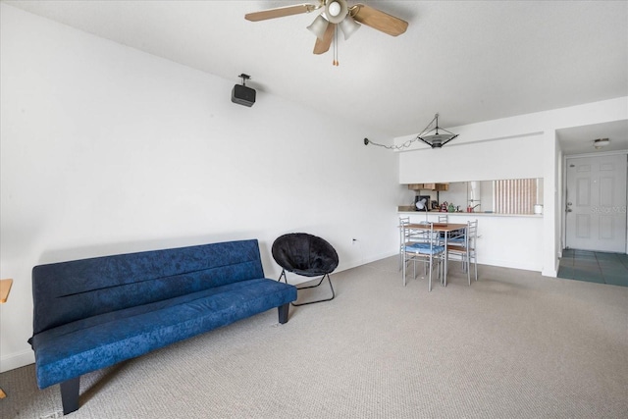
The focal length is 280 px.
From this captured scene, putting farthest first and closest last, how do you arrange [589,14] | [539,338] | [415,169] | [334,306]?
[415,169] → [334,306] → [539,338] → [589,14]

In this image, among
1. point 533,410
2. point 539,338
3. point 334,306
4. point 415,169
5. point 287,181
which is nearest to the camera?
point 533,410

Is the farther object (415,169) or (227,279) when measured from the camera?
(415,169)

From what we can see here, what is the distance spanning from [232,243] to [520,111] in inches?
179

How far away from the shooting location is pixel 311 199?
4.13 metres

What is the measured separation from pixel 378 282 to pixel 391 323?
51.6 inches

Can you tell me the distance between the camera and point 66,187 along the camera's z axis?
2.22 m

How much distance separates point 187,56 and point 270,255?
7.75ft

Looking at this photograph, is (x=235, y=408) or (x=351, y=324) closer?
(x=235, y=408)

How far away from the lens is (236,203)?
10.8 ft

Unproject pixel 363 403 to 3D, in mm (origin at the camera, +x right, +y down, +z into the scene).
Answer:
(294, 1153, 1651)

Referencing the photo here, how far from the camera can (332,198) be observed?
4453 millimetres

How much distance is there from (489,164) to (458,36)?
325 centimetres

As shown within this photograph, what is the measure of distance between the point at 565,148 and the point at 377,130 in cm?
393

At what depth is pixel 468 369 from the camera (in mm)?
1969

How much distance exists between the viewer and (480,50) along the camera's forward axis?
99.4 inches

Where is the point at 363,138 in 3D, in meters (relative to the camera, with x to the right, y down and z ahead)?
(0.90, -1.29, 5.07)

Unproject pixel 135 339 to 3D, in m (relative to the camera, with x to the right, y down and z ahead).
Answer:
(-1.13, 0.82, 1.76)

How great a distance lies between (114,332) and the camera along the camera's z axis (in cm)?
175

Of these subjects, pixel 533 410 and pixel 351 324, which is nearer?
pixel 533 410

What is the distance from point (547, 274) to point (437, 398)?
3799 millimetres

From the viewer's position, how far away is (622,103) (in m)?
3.61

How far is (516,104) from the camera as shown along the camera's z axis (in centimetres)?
389
